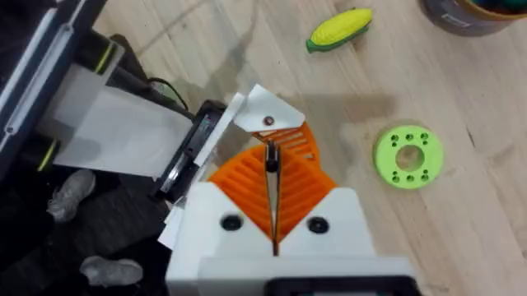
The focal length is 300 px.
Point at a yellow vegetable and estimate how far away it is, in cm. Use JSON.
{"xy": [339, 30], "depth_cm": 38.4}
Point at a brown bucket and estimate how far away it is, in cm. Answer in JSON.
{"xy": [465, 15], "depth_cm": 33.0}
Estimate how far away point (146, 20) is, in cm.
44.1
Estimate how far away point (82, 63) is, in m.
0.156
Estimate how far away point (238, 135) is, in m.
0.449
